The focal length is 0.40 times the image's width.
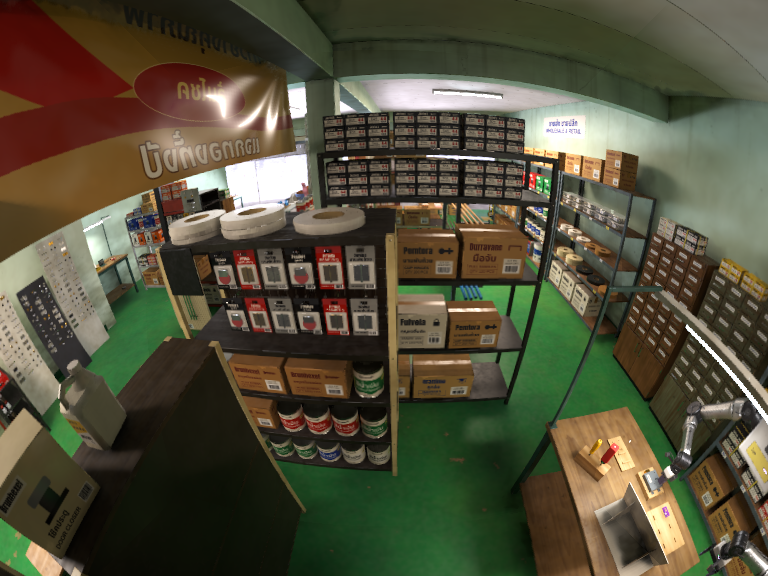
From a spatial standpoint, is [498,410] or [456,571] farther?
[498,410]

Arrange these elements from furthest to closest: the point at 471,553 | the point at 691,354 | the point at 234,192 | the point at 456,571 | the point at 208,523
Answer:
1. the point at 234,192
2. the point at 691,354
3. the point at 471,553
4. the point at 456,571
5. the point at 208,523

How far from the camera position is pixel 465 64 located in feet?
6.517

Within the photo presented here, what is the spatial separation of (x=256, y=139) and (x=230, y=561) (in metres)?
2.177

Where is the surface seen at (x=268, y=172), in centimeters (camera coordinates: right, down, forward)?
(-860.8, -860.8, 2040.0)

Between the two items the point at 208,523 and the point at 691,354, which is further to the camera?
the point at 691,354

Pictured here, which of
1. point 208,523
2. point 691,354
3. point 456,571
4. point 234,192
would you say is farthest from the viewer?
point 234,192

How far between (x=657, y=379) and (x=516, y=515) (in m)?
1.995

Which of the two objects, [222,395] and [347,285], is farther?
[347,285]

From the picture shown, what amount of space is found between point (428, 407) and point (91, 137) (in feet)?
9.485

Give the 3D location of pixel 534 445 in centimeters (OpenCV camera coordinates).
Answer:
(127.1, 133.0, 210.9)

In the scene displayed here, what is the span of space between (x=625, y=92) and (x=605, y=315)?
297.1 centimetres

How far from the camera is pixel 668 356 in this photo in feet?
6.399

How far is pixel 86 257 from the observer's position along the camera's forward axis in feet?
10.485

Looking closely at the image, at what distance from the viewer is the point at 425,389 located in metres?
2.518

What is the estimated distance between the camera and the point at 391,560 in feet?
4.575

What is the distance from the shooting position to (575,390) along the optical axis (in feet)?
8.464

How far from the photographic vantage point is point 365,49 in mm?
1974

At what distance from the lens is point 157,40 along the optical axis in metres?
0.624

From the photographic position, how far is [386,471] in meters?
2.042

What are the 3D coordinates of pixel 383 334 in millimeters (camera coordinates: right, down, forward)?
(-3, 243, 1576)

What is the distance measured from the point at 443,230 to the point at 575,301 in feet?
9.540

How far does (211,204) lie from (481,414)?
4484mm
